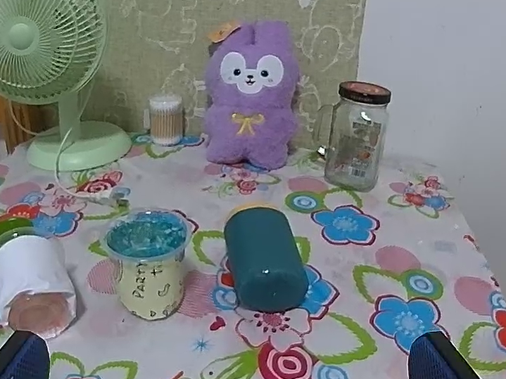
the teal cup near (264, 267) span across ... 6.5 cm
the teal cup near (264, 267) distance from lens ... 36.4 cm
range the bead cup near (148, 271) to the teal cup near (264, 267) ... 9.7 cm
